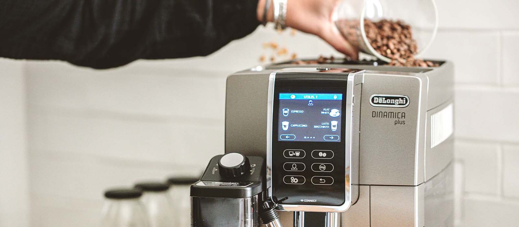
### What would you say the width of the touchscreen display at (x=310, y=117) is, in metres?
0.071 metres

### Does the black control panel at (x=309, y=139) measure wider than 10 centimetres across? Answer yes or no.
no

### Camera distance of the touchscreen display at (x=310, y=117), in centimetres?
95.2 centimetres

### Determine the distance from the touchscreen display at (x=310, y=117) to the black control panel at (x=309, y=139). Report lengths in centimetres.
2.6 centimetres

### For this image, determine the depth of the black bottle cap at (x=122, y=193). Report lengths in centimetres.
146.5 centimetres

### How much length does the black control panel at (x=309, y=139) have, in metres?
0.147 metres

